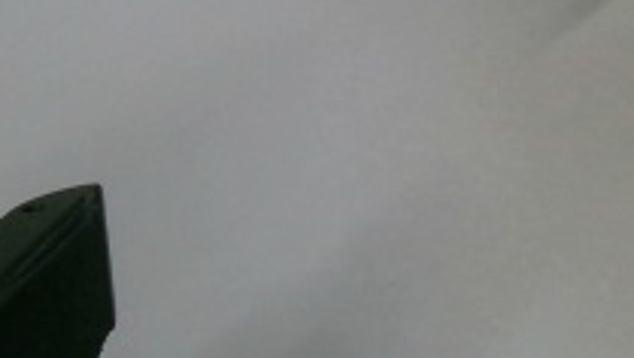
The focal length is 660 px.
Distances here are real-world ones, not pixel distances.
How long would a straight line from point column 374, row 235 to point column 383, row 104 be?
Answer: Around 4.9 cm
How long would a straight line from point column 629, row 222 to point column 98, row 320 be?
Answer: Around 15.9 cm
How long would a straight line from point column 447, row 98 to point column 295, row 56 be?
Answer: Around 5.3 cm
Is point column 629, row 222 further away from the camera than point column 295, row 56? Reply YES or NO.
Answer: NO
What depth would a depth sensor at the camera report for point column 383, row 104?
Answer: Around 21.3 cm
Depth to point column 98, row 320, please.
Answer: Around 8.9 cm
